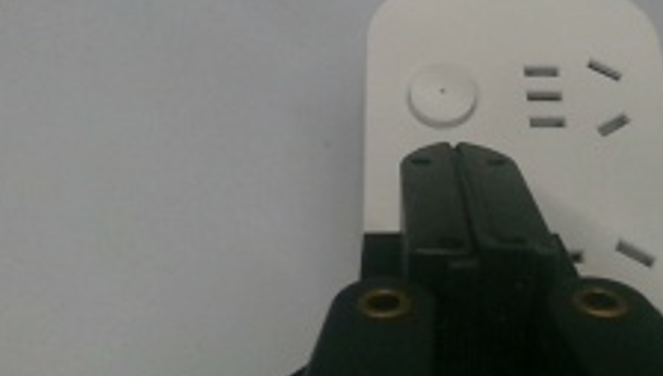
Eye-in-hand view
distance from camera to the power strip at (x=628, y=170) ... 129 millimeters.
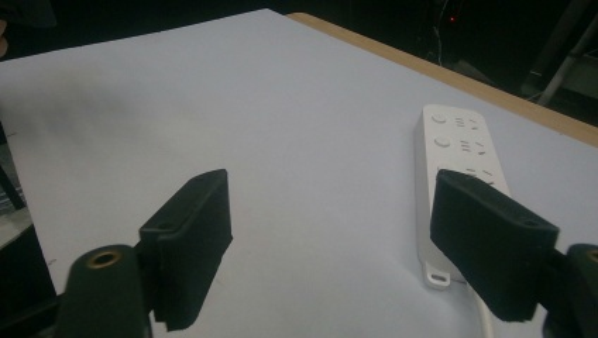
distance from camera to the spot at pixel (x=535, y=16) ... 1458 millimeters.
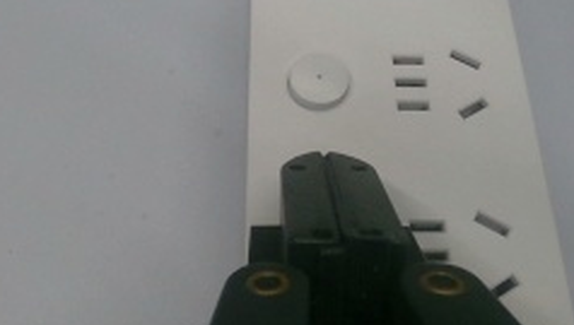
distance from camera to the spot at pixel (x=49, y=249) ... 137 millimeters.
